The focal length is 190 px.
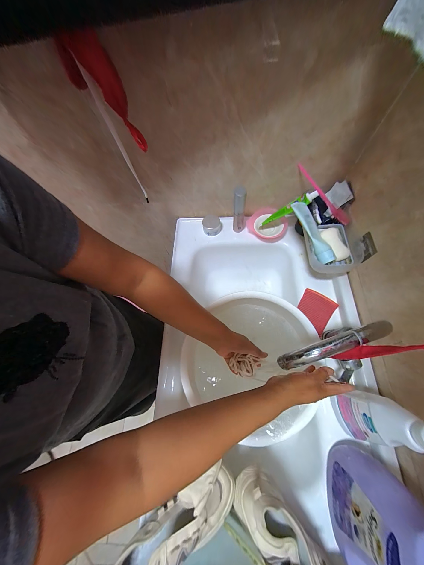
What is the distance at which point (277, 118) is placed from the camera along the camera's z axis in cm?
38.7

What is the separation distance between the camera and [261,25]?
0.27 m

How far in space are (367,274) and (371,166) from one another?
0.781 feet

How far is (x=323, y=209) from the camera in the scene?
0.54m

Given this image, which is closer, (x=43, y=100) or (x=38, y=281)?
(x=38, y=281)

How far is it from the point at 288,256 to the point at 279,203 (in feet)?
0.55

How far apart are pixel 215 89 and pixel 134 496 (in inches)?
24.61

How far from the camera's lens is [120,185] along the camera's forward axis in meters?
0.55

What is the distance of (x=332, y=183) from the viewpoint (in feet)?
1.69

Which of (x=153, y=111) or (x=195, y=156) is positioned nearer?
(x=153, y=111)

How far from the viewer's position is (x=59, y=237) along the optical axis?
212mm

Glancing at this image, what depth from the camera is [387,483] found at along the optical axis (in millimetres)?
284

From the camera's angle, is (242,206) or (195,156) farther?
(242,206)

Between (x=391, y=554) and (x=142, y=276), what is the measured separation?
19.46 inches

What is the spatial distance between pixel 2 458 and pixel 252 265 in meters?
0.63

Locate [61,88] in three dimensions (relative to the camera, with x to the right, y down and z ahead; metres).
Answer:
(-0.285, -0.369, 0.358)

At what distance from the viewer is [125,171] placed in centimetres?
51.2

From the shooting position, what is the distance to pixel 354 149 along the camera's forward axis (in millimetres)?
447

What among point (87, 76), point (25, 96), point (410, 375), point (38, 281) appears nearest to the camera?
point (38, 281)

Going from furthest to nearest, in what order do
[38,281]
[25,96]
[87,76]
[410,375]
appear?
[25,96] > [410,375] > [87,76] > [38,281]

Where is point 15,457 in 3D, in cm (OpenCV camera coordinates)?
(-20.0, 17.8, 19.2)

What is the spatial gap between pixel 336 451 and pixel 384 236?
17.56 inches

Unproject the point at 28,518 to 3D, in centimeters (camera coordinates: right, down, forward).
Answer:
(-15.2, 19.5, 15.6)
